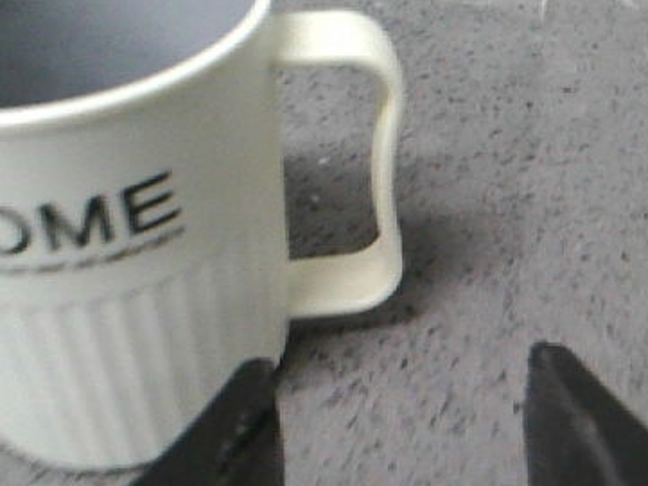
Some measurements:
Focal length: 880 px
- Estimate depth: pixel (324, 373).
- 221 mm
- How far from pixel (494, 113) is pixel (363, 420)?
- 133 mm
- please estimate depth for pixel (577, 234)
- 253 mm
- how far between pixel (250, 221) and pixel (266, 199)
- 7 mm
